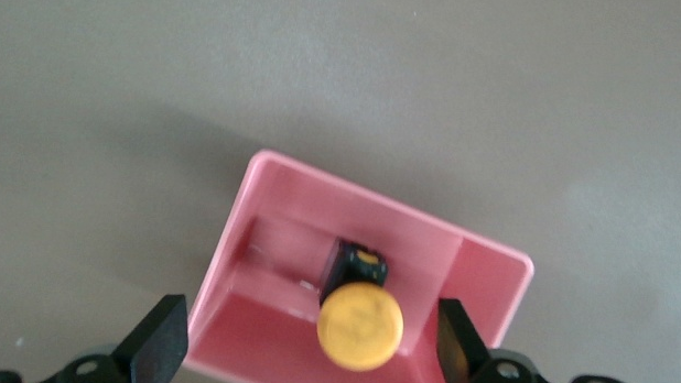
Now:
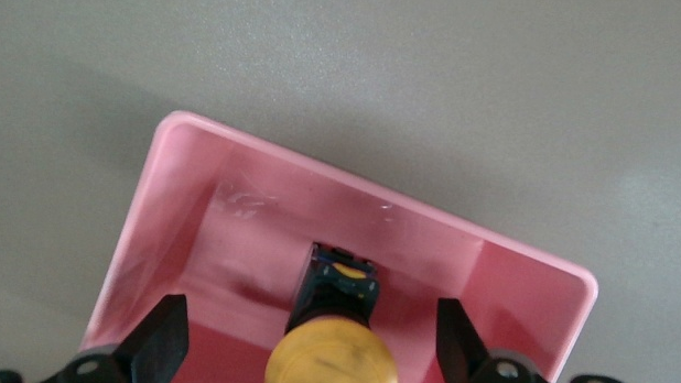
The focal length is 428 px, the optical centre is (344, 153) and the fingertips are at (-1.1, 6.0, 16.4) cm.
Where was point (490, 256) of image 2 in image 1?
[467, 249]
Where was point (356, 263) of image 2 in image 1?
[371, 252]
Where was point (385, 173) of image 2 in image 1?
[391, 187]
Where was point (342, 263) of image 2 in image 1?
[363, 252]
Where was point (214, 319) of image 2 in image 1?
[262, 295]
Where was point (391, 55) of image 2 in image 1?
[396, 100]
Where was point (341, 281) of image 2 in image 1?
[361, 265]
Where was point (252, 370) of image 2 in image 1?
[291, 330]
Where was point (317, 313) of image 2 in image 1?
[349, 282]
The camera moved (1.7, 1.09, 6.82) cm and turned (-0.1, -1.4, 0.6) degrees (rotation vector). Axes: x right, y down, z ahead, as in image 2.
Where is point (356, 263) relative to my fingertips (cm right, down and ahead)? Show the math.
Match in image 1: (371, 252)
Lens distortion: small
With the camera's turn undone = (371, 252) rotated by (0.1, 1.4, -0.6) degrees = (383, 251)
Disparity in x = 383 - 356 = 27 px
Pixels from centre = 383 - 344 = 39 px
Depth = (focal length * move right - pixels from centre * move ahead) / disparity = (428 * 1.7 - 39 * 6.82) / 27 = (727.6 - 265.98) / 27 = 461.62 / 27 = 17.1 cm
Right of the camera = (x - centre x) * depth / focal length = (356 - 344) * 17.1 / 428 = 0.5 cm
Down from the camera = (y - centre y) * depth / focal length = (263 - 153) * 17.1 / 428 = 4.4 cm
Offset = (right, down, depth) - fingertips = (0.5, 4.4, 17.1) - (-1.1, 6.0, 16.4) = (1.6, -1.6, 0.7) cm
Would closing now pinch that exact spot? maybe
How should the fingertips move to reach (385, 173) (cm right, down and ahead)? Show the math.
Match in image 1: (391, 187)
Lens distortion: small
With the camera's turn undone = (391, 187) rotated by (0.1, 1.4, -0.6) degrees = (402, 186)
Disparity in x = 402 - 385 = 17 px
Pixels from centre = 402 - 344 = 58 px
Depth = (focal length * move right - pixels from centre * move ahead) / disparity = (428 * 1.7 - 58 * 6.82) / 17 = (727.6 - 395.56) / 17 = 332.04 / 17 = 19.5 cm
Right of the camera = (x - centre x) * depth / focal length = (385 - 344) * 19.5 / 428 = 1.9 cm
Down from the camera = (y - centre y) * depth / focal length = (173 - 153) * 19.5 / 428 = 0.9 cm
Offset = (right, down, depth) - fingertips = (1.9, 0.9, 19.5) - (-1.1, 6.0, 16.4) = (3.0, -5.1, 3.1) cm
Would closing now pinch that exact spot? no
